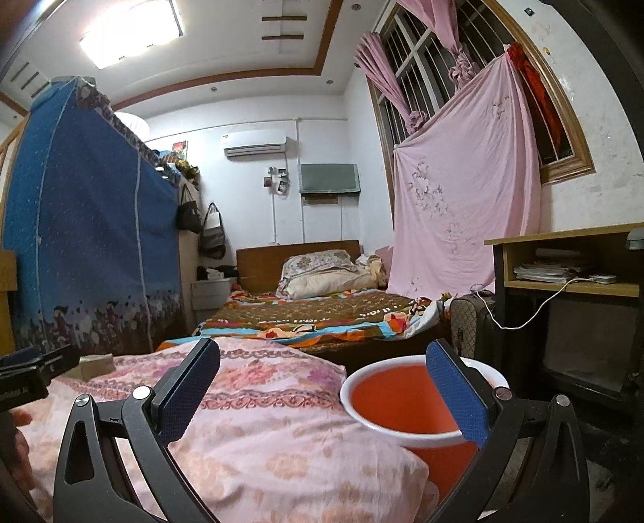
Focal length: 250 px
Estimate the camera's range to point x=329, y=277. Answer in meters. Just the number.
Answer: 2.271
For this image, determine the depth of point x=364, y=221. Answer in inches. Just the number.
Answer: 112.0
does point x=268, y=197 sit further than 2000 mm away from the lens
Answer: yes
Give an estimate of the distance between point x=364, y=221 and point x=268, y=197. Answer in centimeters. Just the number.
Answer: 116.6
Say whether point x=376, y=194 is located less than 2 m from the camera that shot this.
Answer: no
